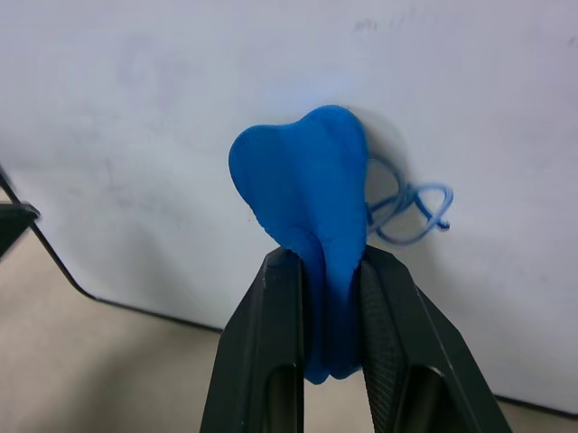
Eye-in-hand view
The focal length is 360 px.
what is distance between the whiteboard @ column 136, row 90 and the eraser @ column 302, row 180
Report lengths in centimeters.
approximately 6.2 centimetres
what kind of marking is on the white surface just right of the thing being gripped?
loopy blue scribble
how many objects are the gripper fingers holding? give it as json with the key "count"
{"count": 1}
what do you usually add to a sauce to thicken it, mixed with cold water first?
cornstarch
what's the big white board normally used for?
it's for writing or drawing on with markers that can be wiped off.
